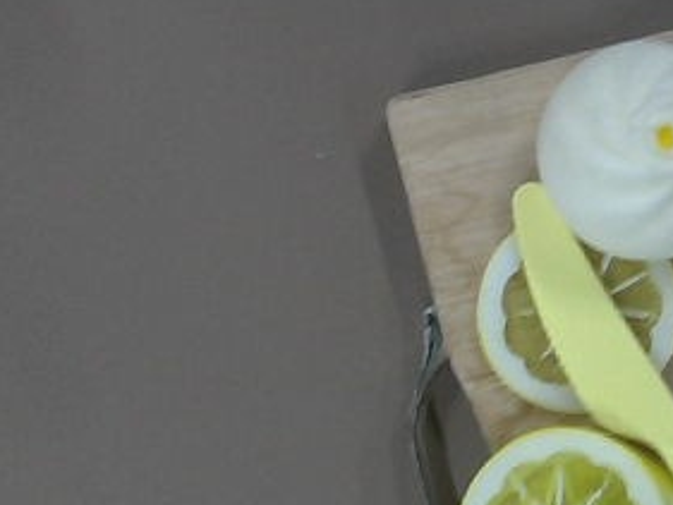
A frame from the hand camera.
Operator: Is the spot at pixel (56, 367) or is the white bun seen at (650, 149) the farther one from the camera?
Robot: The spot at pixel (56, 367).
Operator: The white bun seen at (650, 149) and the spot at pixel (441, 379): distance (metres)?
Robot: 0.100 metres.
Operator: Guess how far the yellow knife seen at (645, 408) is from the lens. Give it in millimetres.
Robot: 303 millimetres.
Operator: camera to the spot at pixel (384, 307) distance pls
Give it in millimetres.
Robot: 337 millimetres.
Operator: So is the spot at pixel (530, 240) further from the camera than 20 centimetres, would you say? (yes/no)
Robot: Yes.
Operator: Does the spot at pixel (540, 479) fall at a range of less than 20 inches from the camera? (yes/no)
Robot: Yes.
